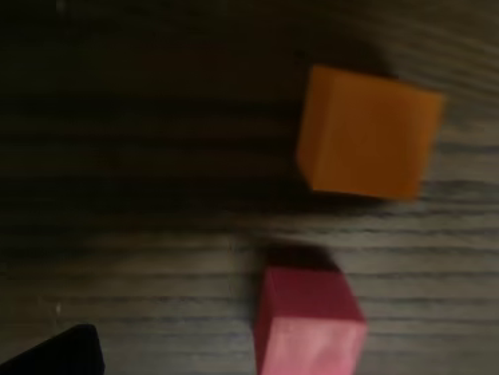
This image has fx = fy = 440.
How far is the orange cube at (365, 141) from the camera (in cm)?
9.8
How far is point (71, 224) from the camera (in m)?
0.118
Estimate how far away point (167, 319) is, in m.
0.133
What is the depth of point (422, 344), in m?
0.156
